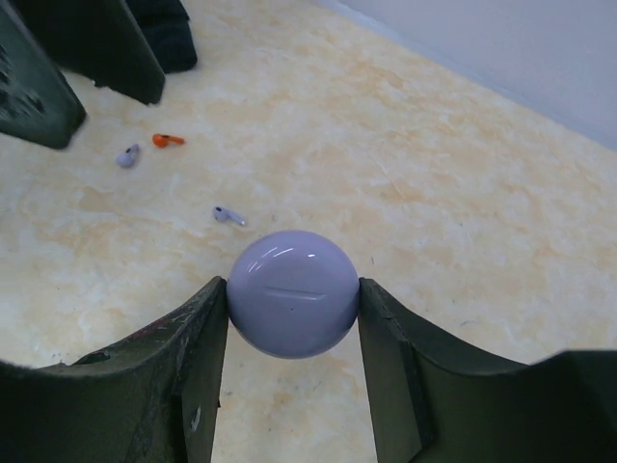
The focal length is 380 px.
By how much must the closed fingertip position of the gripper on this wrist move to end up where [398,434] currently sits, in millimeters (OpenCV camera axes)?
(26, 29, -57)

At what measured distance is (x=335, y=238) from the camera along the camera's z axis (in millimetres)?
375

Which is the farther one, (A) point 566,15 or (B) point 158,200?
(A) point 566,15

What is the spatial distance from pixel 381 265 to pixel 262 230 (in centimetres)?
12.0

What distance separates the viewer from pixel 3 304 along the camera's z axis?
1.015 feet

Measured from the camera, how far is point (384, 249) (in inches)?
14.71

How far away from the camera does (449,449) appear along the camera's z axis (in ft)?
0.212

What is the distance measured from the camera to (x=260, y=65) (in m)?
0.504

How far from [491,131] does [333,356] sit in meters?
0.358

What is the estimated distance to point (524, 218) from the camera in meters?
0.413

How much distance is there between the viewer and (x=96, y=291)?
323 millimetres

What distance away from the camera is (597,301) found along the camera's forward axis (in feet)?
1.207

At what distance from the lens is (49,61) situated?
0.268 ft

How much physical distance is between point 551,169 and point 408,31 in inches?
11.32

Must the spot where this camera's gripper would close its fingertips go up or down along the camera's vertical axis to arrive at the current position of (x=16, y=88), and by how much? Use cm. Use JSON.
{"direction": "up", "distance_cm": 5.1}

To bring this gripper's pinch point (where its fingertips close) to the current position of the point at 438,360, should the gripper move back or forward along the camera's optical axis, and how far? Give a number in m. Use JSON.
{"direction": "back", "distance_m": 0.077}

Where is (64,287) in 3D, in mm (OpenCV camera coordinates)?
(-210, 46, 322)

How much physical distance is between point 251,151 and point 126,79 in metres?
0.281

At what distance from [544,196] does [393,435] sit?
0.430 m

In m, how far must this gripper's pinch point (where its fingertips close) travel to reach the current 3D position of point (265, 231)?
0.226

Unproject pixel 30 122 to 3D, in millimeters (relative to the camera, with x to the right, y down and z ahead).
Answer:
(-62, -25, 83)

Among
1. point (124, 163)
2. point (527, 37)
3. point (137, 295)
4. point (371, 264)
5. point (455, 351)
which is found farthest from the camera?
point (527, 37)

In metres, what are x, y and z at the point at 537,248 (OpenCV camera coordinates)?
(0.241, 0.014, 0.393)

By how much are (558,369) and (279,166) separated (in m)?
0.391

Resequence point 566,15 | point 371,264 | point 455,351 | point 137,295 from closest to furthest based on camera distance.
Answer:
point 455,351 → point 137,295 → point 371,264 → point 566,15

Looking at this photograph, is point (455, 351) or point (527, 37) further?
point (527, 37)

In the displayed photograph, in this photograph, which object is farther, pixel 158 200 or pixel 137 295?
pixel 158 200
